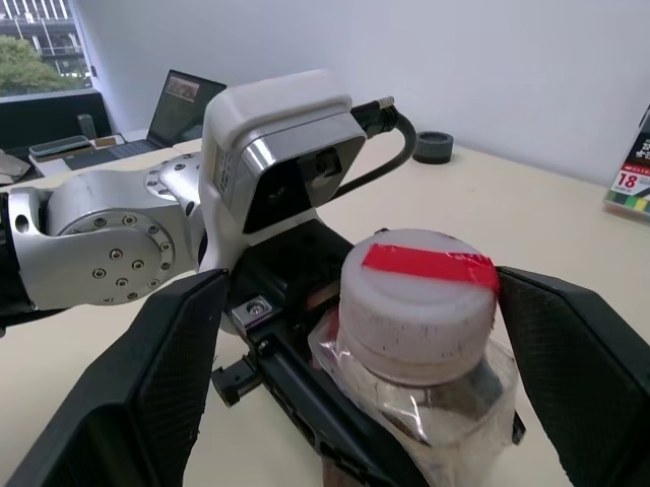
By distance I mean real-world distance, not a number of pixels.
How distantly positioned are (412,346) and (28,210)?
17.8cm

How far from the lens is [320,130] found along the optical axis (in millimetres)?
122

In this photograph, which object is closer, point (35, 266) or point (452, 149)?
point (35, 266)

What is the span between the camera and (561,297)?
0.245 feet

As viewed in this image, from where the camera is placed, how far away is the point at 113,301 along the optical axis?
20.5 cm

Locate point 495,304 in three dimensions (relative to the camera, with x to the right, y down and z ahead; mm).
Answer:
(42, 15, 95)

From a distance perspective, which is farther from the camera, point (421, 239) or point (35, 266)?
point (35, 266)

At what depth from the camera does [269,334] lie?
5.44 inches

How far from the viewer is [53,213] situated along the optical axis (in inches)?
7.31

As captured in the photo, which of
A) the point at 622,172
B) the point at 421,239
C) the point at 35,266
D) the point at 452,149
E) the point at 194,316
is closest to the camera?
the point at 194,316

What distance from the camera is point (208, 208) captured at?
0.156 meters

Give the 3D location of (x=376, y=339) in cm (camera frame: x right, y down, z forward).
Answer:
(1.4, 2.3, 9.7)

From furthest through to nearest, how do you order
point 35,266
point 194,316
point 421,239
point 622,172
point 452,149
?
point 452,149 → point 622,172 → point 35,266 → point 421,239 → point 194,316

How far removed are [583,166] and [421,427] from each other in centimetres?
63.8

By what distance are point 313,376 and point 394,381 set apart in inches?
1.21

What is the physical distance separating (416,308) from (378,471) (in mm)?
46

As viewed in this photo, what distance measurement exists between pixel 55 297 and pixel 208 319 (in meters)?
0.143

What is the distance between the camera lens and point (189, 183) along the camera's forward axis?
197mm

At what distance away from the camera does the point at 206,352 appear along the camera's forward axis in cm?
8.4

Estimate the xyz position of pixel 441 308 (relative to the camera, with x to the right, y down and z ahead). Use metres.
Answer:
(0.027, 0.015, 0.090)

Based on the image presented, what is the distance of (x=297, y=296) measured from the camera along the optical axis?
5.80 inches

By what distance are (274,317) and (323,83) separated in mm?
81

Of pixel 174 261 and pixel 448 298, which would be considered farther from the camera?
pixel 174 261
